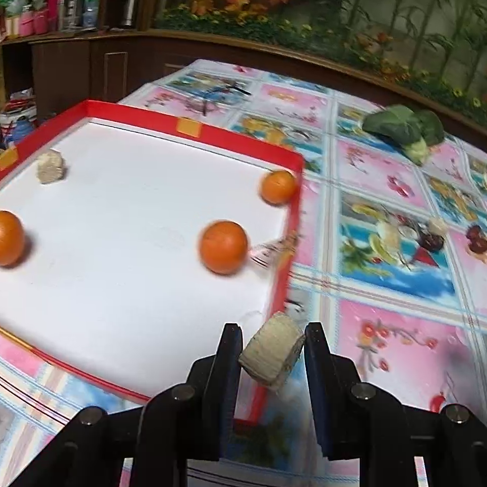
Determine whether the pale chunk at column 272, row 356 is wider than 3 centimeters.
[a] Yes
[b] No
b
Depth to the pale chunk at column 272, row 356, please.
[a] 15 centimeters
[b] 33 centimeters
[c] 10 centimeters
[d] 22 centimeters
c
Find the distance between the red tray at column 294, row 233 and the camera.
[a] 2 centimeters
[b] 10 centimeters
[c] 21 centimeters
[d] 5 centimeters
c
